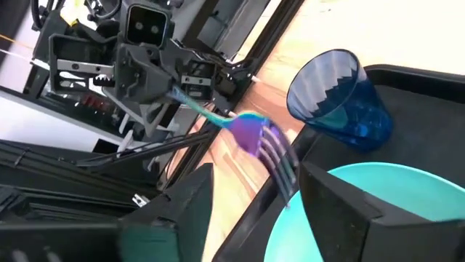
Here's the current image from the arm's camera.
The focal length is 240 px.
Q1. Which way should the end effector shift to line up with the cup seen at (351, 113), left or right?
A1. right

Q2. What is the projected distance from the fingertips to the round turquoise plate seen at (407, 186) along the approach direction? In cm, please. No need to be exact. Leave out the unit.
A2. 10

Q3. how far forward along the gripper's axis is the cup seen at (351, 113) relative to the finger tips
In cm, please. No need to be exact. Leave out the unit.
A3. 13

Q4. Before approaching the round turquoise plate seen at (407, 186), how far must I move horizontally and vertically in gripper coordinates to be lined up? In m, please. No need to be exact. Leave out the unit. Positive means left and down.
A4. (-0.16, 0.08)

